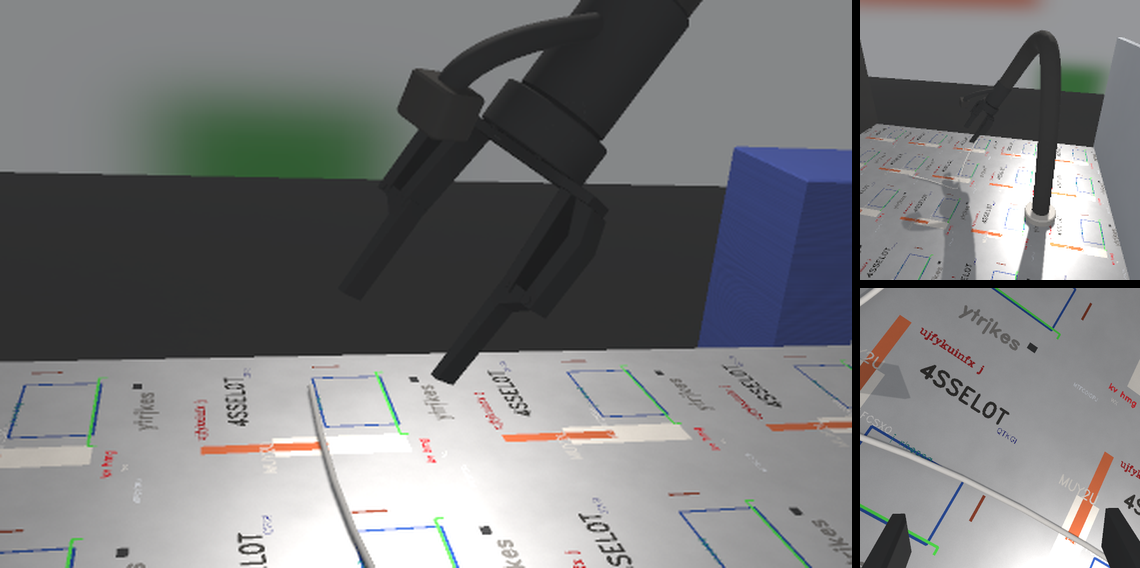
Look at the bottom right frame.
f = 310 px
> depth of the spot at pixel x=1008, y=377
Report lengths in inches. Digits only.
10.4
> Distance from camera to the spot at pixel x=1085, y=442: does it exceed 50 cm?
No.
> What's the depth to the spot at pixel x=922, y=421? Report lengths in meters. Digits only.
0.238
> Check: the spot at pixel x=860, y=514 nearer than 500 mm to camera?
Yes.
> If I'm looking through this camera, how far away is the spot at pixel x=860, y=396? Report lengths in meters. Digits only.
0.229
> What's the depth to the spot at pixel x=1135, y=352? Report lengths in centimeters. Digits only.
30.4
